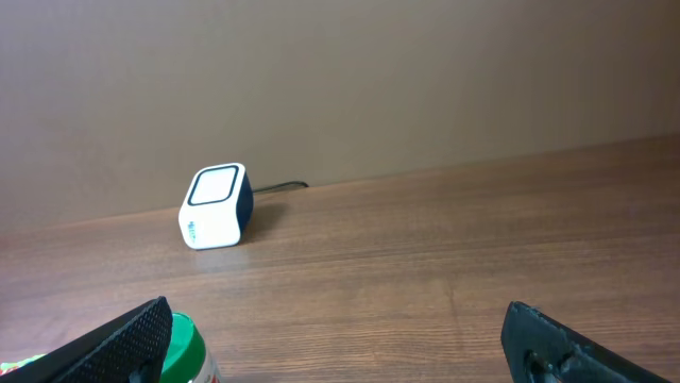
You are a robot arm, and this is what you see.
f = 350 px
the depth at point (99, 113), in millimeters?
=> 600 mm
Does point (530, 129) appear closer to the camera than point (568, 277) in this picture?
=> no
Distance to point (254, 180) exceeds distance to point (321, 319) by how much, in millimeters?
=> 303 mm
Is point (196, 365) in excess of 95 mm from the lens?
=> yes
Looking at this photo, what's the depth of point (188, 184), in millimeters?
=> 655 mm
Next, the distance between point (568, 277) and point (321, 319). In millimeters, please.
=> 244 mm
